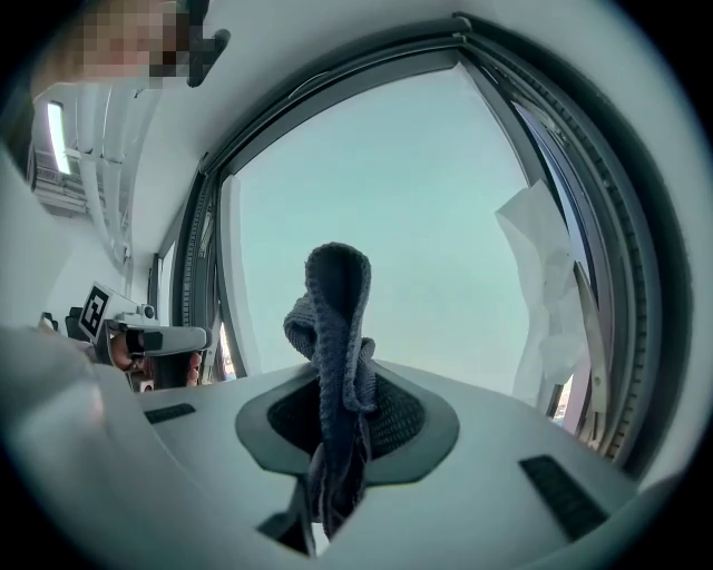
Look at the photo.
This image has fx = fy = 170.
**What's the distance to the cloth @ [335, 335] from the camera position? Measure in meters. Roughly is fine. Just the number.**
0.07

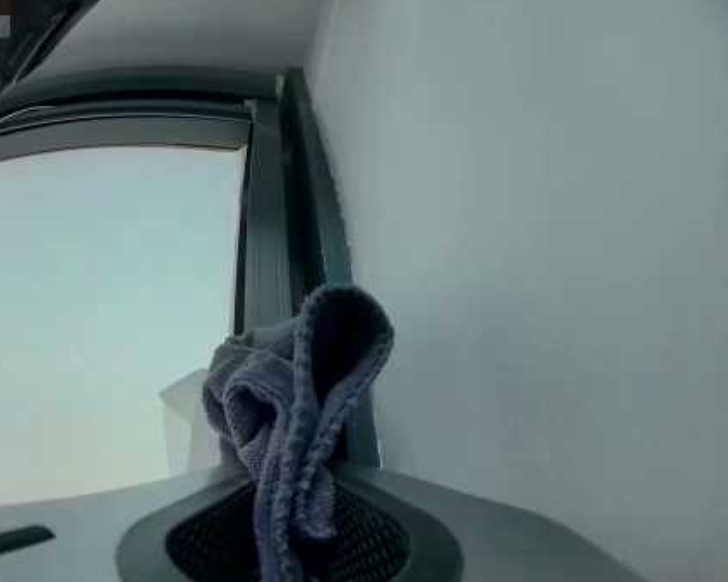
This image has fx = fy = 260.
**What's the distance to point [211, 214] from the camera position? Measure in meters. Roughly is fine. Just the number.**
0.31

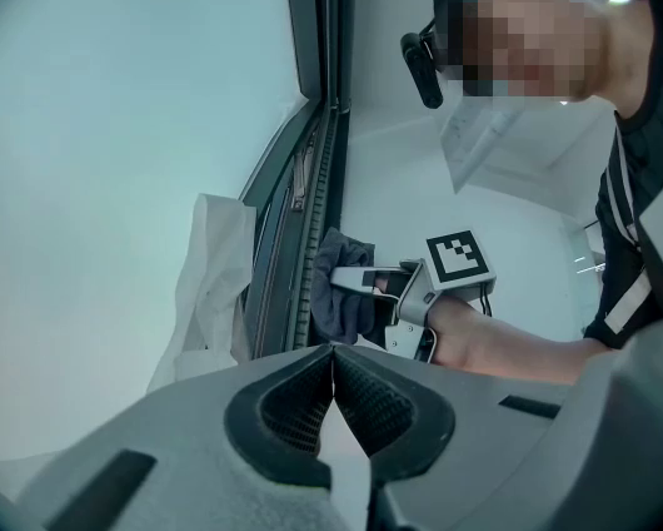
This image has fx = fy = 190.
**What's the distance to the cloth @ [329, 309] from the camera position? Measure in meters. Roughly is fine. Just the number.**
0.23

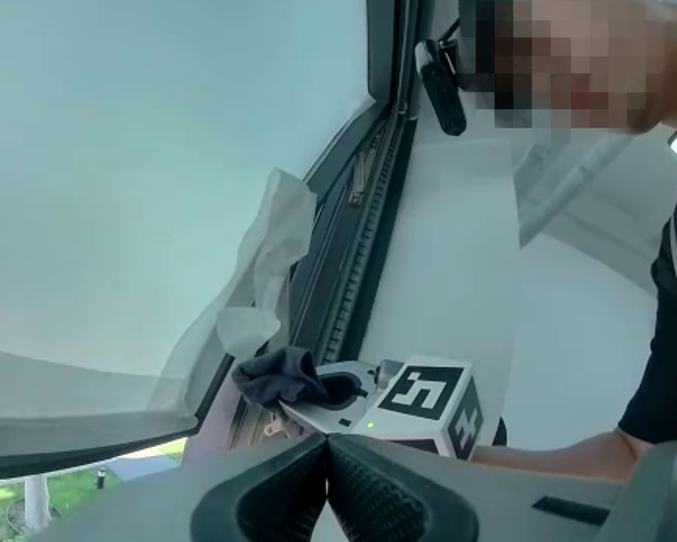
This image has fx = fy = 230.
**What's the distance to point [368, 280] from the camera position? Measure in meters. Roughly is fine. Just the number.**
0.38

